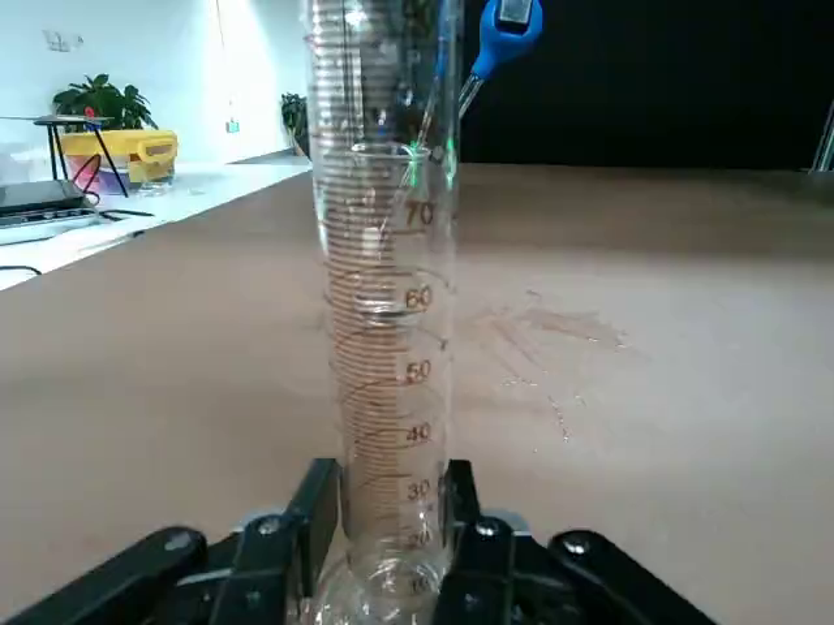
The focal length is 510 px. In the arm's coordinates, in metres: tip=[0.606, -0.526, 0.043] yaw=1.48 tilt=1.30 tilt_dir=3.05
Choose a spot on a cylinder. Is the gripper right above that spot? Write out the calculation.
Cylinder: at (383, 85)
Spot straight below the gripper: (397, 582)
Error right in the picture ≈ 0.003 m
Error up in the picture ≈ -0.025 m (measured parallel to the ground, though from here the point appears above the landing spot)
Picture right, in the arm's axes = (cos(yaw), sin(yaw)) = (cos(1.48), sin(1.48)) = (0.091, 0.996)
Picture up, in the arm's axes = (-sin(yaw), cos(yaw)) = (-0.996, 0.091)
Move = error right × picture right + error up × picture up = 0.003 × (0.091, 0.996) + (-0.025) × (-0.996, 0.091) = (0.025, 0.001) m
Target = tip + move = (0.606, -0.526) + (0.025, 0.001) = (0.631, -0.525) m
Distance to move = √(0.025² + 0.001²) = 0.025 m
Lined up (within 0.02 m)? 0.025 ≥ 0.02, so no
